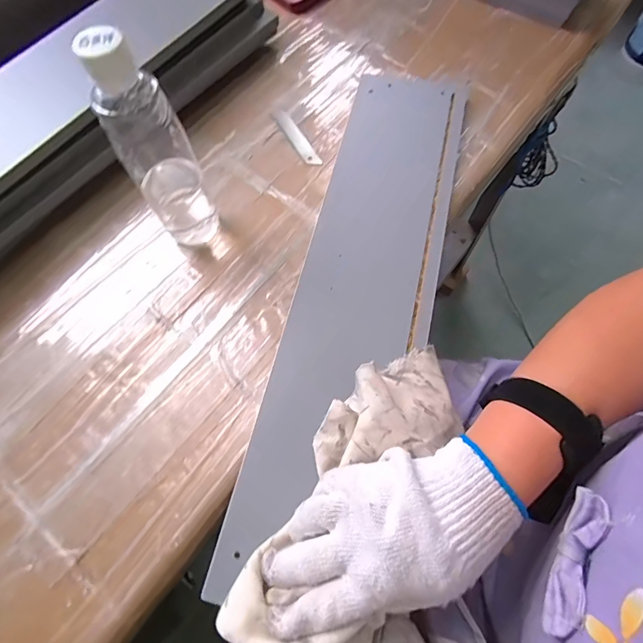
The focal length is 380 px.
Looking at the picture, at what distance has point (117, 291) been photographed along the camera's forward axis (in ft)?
1.269

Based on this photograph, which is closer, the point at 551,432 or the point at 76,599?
the point at 551,432

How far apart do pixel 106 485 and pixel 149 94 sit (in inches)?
12.08

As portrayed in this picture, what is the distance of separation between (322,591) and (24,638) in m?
0.228

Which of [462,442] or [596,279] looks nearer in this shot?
[462,442]

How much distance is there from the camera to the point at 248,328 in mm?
367

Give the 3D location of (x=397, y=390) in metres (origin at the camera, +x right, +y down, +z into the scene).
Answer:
(0.063, 0.057, 0.317)

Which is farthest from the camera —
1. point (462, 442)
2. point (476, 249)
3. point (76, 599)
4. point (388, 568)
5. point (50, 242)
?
point (476, 249)

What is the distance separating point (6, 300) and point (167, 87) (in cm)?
30.5

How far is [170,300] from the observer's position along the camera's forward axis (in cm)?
38.3

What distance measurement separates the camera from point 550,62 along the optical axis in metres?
0.489

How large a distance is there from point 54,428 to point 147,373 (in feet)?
0.293

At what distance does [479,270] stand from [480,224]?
249 millimetres

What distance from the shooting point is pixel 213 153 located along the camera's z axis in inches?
17.95

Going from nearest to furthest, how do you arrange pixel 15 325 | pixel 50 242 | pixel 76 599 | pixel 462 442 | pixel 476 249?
pixel 462 442
pixel 76 599
pixel 15 325
pixel 50 242
pixel 476 249

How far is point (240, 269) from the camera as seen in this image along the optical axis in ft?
1.298

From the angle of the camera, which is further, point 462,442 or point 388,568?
point 462,442

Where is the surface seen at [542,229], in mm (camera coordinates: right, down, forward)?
(784, -328, 1359)

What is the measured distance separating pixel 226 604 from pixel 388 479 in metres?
0.134

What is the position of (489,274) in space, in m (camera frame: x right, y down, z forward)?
(0.550, -0.152, 1.252)

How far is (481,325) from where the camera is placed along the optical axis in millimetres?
1273

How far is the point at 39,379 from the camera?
352 mm

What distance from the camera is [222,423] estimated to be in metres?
0.334
